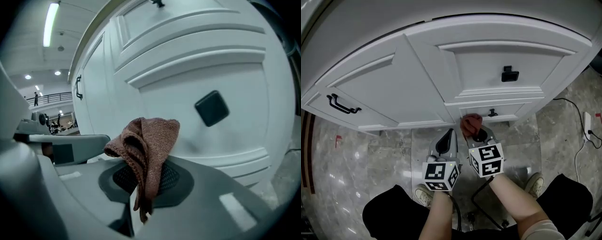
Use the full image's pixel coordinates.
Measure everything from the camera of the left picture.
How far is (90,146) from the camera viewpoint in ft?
0.232

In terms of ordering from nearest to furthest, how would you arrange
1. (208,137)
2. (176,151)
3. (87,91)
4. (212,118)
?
(212,118), (208,137), (176,151), (87,91)

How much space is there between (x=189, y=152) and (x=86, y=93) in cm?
38.9

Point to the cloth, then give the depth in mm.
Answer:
(150, 137), 73 mm

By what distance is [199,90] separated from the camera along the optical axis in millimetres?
73

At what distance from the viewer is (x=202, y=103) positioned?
6.2 centimetres

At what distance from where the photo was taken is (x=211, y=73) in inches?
2.38

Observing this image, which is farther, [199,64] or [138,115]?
[138,115]

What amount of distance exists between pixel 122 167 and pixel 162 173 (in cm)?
4.7

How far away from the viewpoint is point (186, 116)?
3.51 inches

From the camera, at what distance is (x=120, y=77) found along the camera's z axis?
0.380 feet

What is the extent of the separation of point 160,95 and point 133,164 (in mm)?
93

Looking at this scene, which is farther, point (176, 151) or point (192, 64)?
point (176, 151)

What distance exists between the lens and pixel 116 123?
6.30 inches

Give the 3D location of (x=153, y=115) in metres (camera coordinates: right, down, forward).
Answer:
(0.004, -0.006, 0.111)

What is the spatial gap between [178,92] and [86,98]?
0.343 metres

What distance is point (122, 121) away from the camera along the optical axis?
0.478ft

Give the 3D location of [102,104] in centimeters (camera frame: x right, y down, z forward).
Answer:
(-13.4, -4.3, 17.9)
